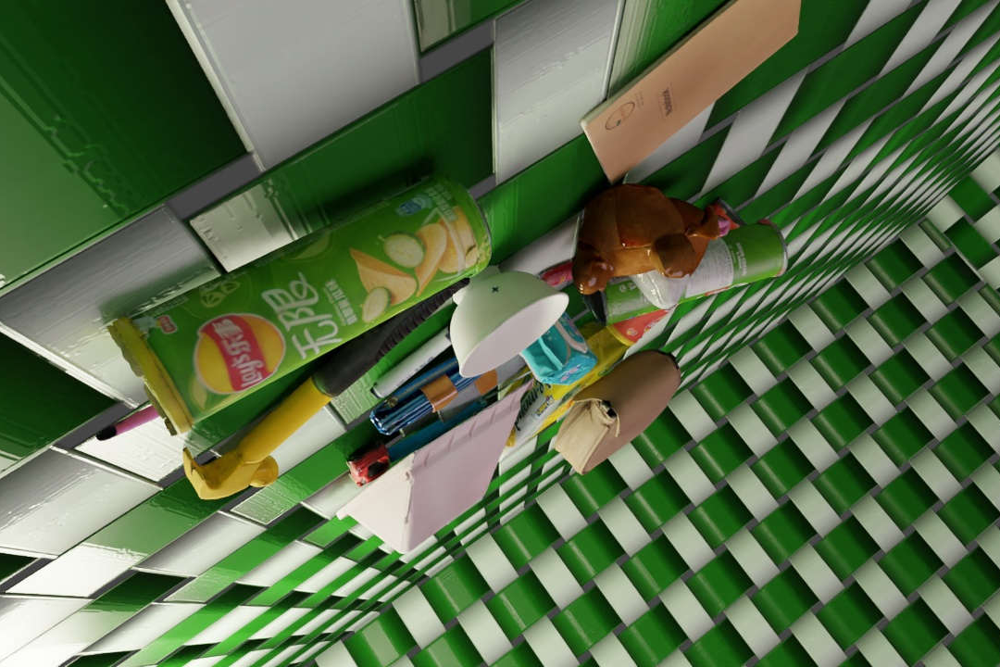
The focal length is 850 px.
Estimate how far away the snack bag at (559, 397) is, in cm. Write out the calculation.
Edge pixels: (506, 450), (621, 337)
Actual span parallel to the image plane ≈ 22.9 cm
Apparent span = √((621 − 506)² + (450 − 337)²) = 161 px
Depth = focal length × actual span ÷ apparent span = 850 × 22.9 ÷ 161 = 120.9 cm
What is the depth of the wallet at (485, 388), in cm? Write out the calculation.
Edge pixels: (437, 413), (524, 362)
Actual span parallel to the image plane ≈ 11.8 cm
Apparent span = √((524 − 437)² + (413 − 362)²) = 101 px
Depth = focal length × actual span ÷ apparent span = 850 × 11.8 ÷ 101 = 99.3 cm
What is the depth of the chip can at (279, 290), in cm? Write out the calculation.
Edge pixels: (141, 379), (480, 210)
Actual span parallel to the image plane ≈ 22.6 cm
Apparent span = √((480 − 141)² + (379 − 210)²) = 379 px
Depth = focal length × actual span ÷ apparent span = 850 × 22.6 ÷ 379 = 50.7 cm
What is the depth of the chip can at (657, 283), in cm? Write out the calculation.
Edge pixels: (613, 334), (743, 222)
Actual span parallel to the image plane ≈ 22.1 cm
Apparent span = √((743 − 613)² + (334 − 222)²) = 172 px
Depth = focal length × actual span ÷ apparent span = 850 × 22.1 ÷ 172 = 109.2 cm
